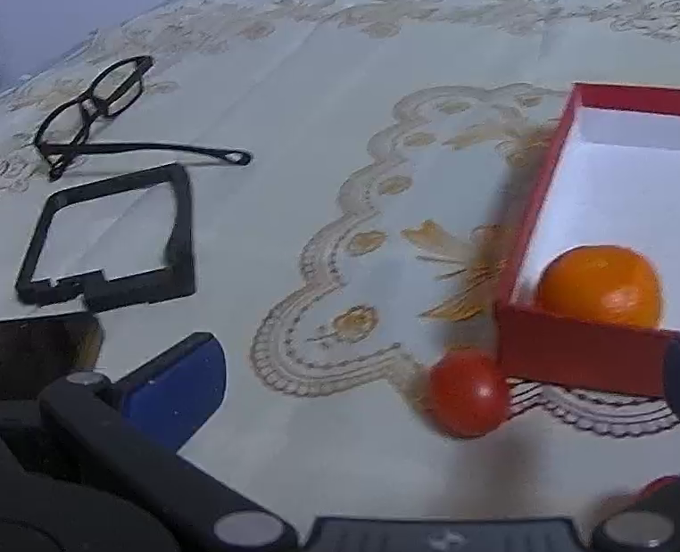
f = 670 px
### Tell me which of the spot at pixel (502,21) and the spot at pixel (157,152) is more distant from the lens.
spot at pixel (502,21)

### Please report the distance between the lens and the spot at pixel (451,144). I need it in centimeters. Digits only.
36.6

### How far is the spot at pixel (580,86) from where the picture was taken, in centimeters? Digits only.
33.5

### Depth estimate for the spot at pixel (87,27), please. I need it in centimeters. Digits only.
108.1

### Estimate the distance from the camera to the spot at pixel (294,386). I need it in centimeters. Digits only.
23.9

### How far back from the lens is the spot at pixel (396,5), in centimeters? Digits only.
61.8

